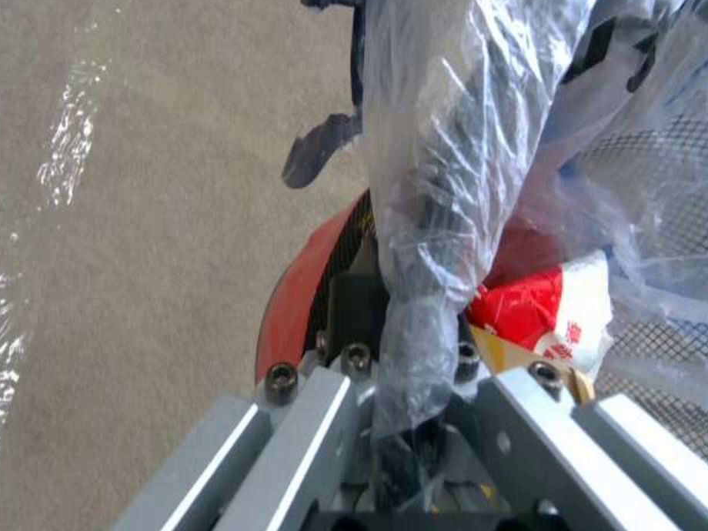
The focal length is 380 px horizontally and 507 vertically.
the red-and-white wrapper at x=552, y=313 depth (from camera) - 5.5 in
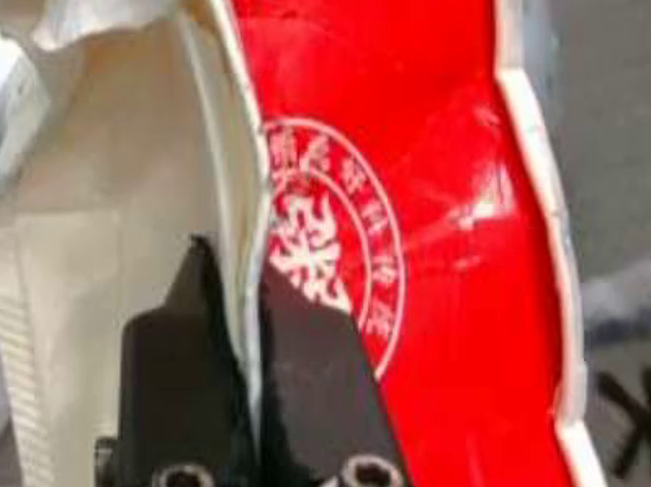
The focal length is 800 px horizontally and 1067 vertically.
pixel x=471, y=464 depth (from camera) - 6.2 in
